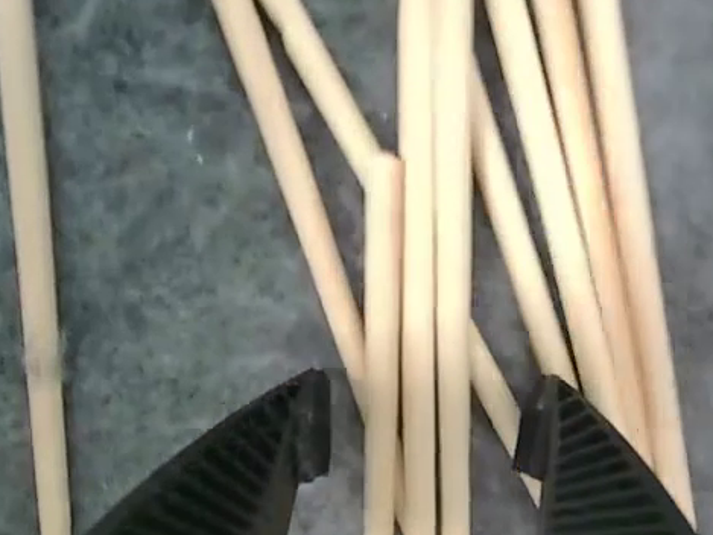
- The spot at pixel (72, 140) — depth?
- 0.116 metres
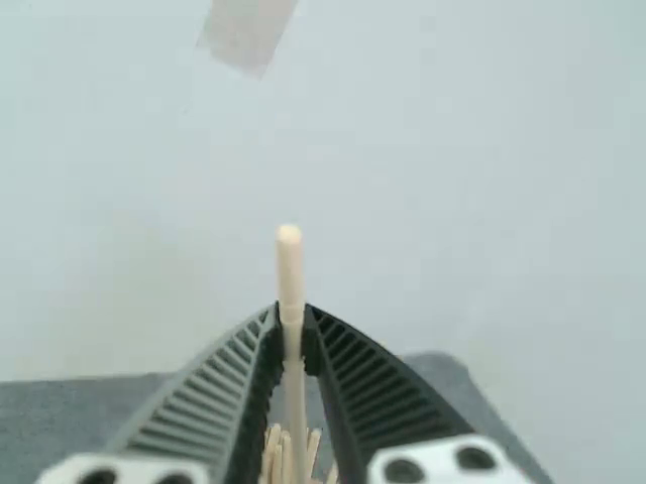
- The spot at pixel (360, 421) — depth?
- 0.088 metres
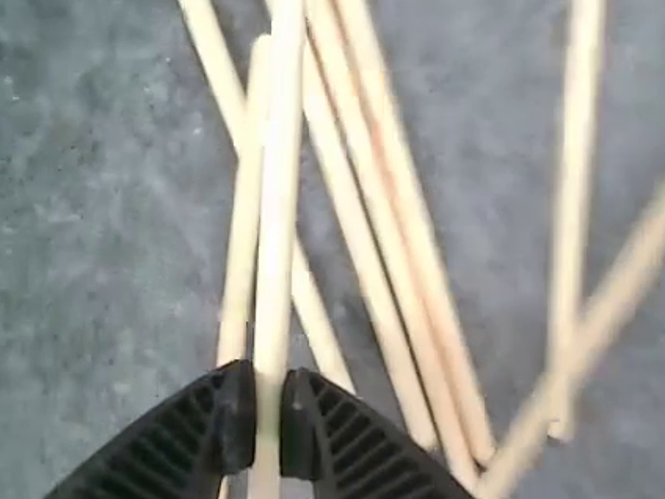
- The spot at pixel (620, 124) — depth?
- 0.154 metres
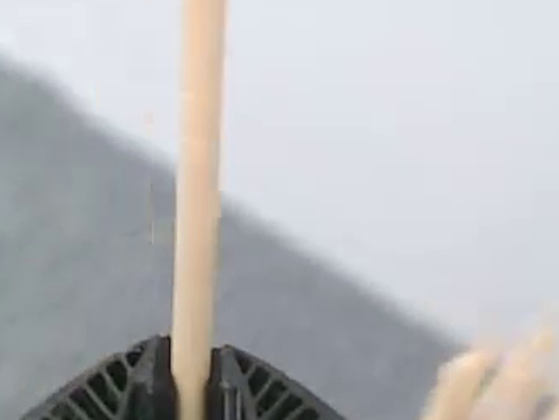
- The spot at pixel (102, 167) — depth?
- 0.493 metres
